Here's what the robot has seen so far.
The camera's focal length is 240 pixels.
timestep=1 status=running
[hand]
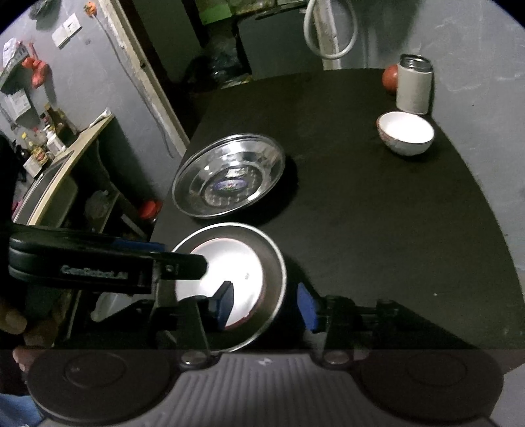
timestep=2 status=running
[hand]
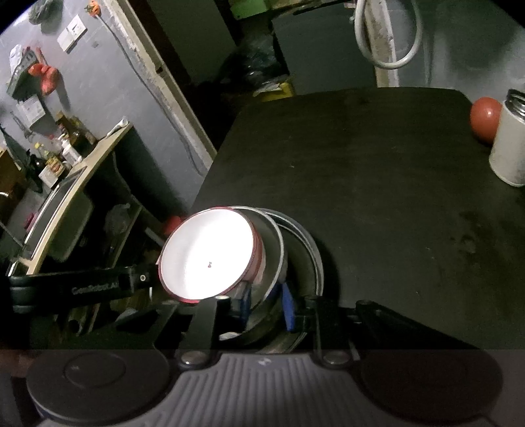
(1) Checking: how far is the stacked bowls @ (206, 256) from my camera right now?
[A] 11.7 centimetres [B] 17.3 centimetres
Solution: B
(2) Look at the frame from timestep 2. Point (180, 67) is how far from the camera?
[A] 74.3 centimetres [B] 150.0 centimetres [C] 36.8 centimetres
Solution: A
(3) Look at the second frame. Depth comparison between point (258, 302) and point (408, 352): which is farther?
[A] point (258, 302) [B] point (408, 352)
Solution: A
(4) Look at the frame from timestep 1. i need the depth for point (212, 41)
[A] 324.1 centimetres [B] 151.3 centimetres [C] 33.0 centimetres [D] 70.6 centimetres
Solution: B
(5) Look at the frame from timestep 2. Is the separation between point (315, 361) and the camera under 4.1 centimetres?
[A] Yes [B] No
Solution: B
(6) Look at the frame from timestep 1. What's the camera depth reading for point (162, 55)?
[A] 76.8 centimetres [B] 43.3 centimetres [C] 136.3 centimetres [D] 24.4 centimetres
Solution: C
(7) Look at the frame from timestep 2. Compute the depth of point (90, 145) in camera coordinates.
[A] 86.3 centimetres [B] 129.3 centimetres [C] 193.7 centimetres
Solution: A
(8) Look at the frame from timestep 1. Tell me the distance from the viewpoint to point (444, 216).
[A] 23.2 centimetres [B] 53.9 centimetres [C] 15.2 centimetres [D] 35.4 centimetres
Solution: A
